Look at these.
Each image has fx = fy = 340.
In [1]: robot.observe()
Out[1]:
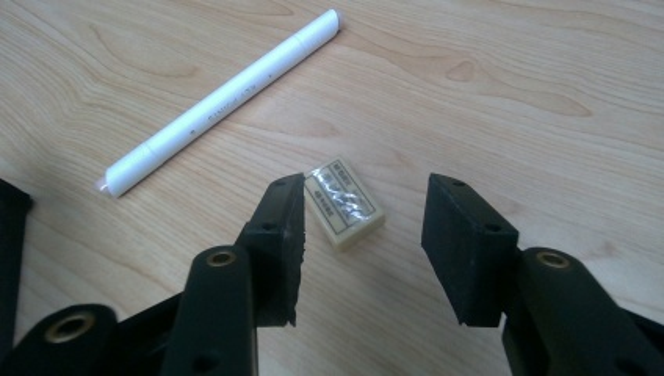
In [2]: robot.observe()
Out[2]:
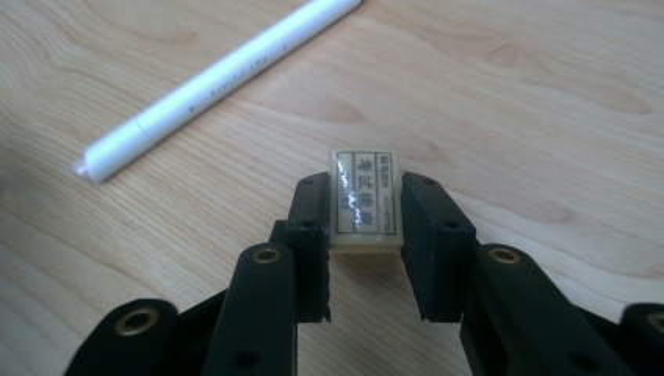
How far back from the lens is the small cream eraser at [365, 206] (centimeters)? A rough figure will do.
9
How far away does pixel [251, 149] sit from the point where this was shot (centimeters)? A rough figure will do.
14
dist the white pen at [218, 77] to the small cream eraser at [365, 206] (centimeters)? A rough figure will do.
9
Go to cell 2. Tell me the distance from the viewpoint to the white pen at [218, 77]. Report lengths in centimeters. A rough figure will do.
14
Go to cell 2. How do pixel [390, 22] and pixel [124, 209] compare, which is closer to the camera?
pixel [124, 209]
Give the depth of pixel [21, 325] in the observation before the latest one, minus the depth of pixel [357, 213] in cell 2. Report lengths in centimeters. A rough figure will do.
5
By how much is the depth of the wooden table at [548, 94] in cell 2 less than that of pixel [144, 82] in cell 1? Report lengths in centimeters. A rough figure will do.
5
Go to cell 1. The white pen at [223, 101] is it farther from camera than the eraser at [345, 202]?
yes
